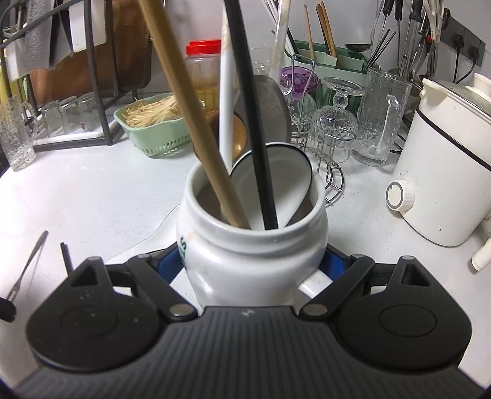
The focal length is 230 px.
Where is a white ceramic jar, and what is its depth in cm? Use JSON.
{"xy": [234, 266], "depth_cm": 8.4}
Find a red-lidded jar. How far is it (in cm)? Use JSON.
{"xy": [203, 53], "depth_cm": 33.8}
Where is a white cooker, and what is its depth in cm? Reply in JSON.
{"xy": [438, 187], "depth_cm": 19.3}
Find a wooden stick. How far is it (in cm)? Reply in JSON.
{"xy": [215, 164], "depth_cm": 7.0}
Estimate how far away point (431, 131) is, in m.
0.188
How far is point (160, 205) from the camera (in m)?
0.266
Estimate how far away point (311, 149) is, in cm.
34.0
